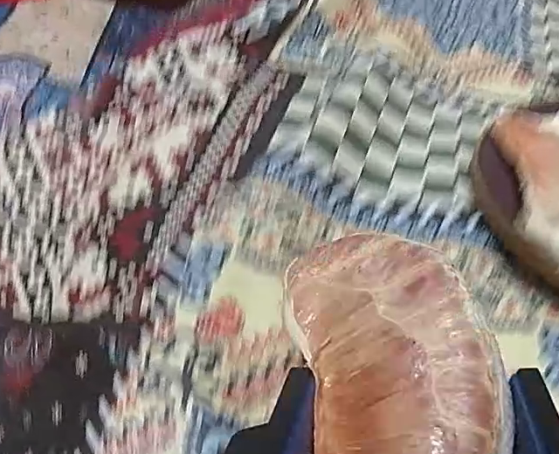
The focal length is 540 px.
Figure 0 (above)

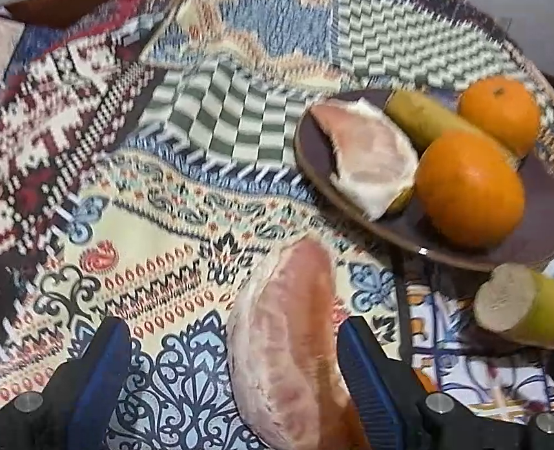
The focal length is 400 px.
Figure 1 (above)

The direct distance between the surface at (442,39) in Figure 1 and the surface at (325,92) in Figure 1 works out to 22.5 cm.
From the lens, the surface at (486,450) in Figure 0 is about 9.3 cm away.
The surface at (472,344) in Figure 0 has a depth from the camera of 10.8 cm.
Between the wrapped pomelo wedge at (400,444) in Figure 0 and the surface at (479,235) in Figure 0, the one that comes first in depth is the wrapped pomelo wedge at (400,444) in Figure 0.
